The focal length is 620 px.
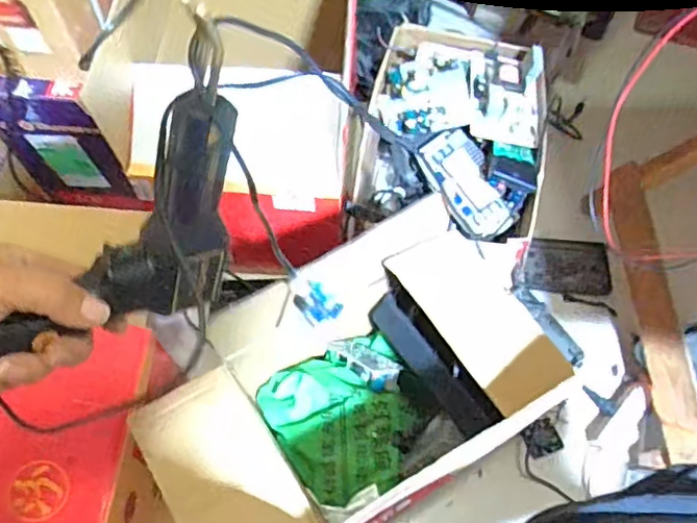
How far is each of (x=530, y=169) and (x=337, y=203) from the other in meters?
0.29

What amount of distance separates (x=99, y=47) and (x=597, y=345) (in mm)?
821

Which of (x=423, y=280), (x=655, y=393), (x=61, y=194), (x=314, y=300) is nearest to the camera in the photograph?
(x=314, y=300)

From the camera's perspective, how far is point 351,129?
807 millimetres

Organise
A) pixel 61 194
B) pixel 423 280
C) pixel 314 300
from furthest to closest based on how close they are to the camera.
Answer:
pixel 61 194, pixel 423 280, pixel 314 300

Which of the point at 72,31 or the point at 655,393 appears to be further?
the point at 655,393

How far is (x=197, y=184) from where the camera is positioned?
0.37 meters

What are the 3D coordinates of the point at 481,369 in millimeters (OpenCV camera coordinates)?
(140, 113, 652)

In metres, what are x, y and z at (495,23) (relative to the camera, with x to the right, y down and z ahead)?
(0.299, -0.484, 1.262)

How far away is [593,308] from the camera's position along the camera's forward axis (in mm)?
1015

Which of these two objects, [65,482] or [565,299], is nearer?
[65,482]

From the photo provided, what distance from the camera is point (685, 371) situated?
0.84 meters

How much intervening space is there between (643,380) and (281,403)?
0.53m

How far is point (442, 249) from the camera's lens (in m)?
0.73

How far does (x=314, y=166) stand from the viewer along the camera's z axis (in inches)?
32.27

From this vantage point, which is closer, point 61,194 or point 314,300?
point 314,300

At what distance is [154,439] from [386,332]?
0.32 metres

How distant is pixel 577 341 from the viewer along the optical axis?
986mm

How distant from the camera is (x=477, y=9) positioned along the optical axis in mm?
1260

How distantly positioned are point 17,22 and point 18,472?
20.15 inches

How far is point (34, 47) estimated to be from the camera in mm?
767

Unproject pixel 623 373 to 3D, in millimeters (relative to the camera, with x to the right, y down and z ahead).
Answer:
(422, 172, 951)

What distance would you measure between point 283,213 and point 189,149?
0.49 meters
